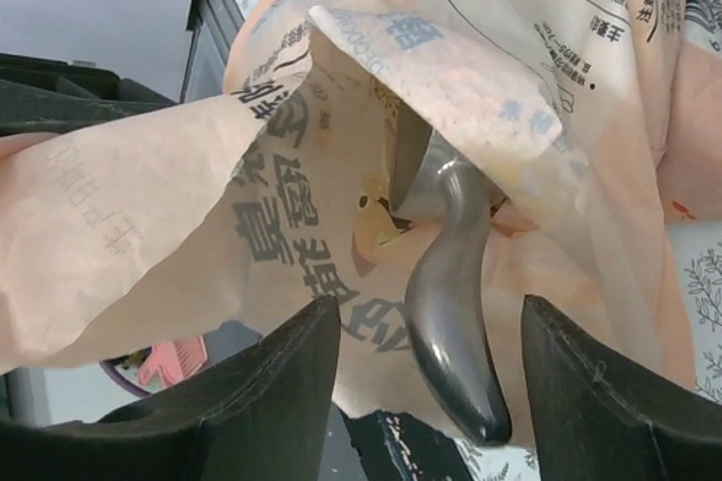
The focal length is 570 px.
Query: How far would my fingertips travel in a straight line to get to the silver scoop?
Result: 1.1 in
